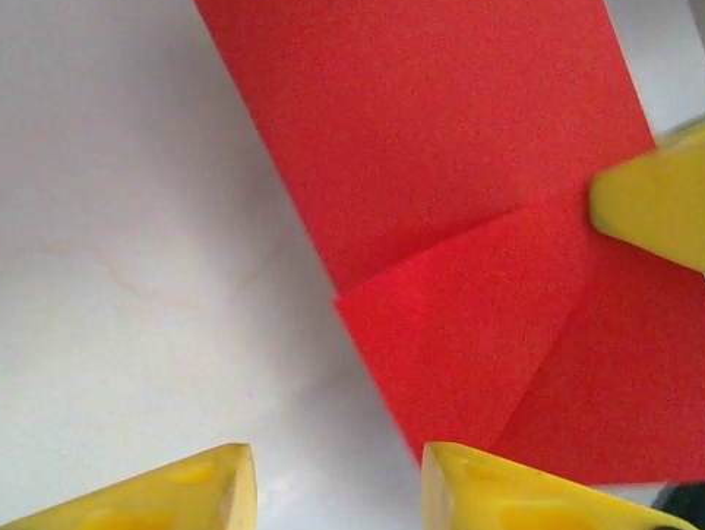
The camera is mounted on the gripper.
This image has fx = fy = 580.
Give me the depth of the spot at <85, 38>. In inches, please. No need to be exact. Just the number. -> 7
Identify whichever of the spot at <587, 164> and the spot at <135, 319> lies farther from the camera. -> spot at <135, 319>
As seen in the photo, which lies farther from the camera: the spot at <565, 295> or the spot at <274, 479>? -> spot at <274, 479>
